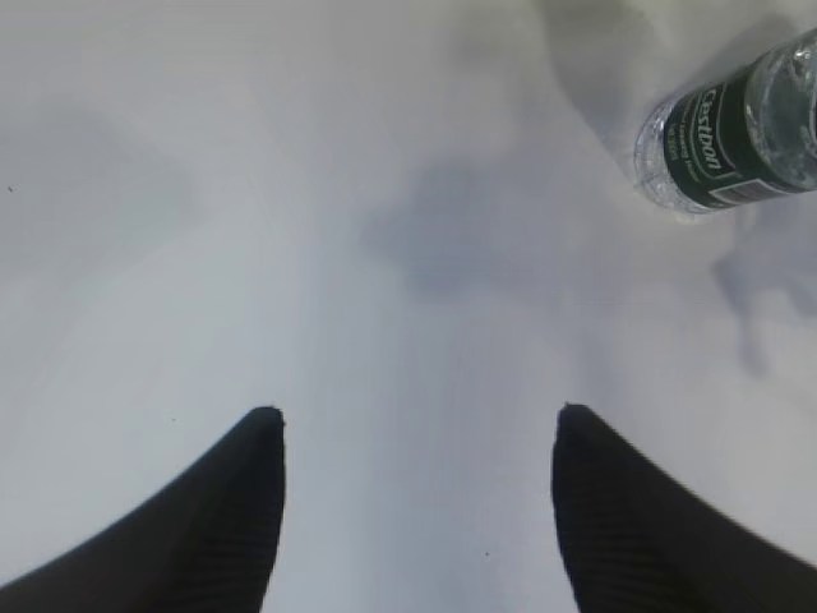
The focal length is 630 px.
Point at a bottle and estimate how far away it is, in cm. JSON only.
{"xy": [733, 143], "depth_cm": 24.8}
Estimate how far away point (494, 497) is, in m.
0.292
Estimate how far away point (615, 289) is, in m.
0.308
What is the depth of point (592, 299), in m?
0.306
